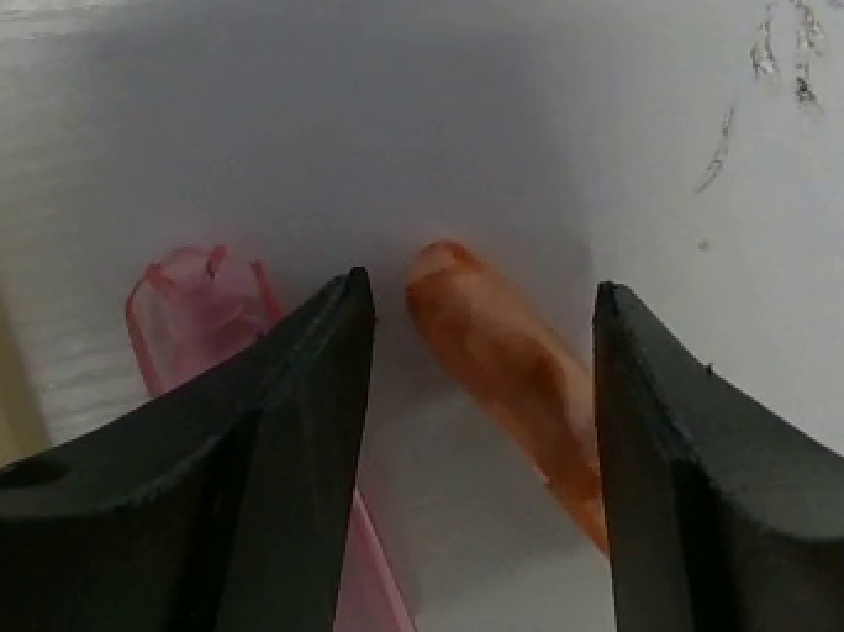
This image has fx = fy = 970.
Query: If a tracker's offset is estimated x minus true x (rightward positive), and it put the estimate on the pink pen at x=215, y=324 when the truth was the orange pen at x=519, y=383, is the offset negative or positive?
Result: negative
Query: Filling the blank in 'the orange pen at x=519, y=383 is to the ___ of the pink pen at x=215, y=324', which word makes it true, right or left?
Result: right
